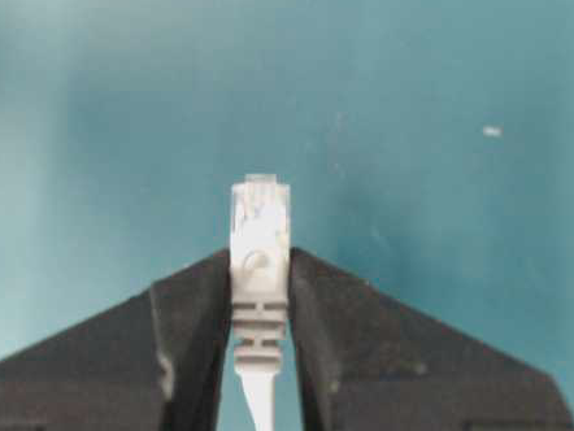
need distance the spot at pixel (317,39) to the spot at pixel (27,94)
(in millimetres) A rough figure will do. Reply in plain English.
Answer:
Best guess: 71 millimeters.
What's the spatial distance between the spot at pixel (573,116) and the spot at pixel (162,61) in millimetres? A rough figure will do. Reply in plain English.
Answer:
~95 millimeters
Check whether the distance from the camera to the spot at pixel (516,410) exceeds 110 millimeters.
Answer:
No
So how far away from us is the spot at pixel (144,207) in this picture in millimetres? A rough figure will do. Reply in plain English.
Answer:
About 199 millimeters from the camera.
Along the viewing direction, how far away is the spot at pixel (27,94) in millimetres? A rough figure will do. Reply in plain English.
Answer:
That's 204 millimeters.
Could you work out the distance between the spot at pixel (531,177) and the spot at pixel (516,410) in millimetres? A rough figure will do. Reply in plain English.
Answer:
Roughly 117 millimeters in a straight line.
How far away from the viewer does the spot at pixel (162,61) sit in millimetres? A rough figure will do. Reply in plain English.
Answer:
Somewhere near 201 millimeters.
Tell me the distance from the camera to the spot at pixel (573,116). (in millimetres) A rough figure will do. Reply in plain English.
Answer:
About 189 millimeters from the camera.
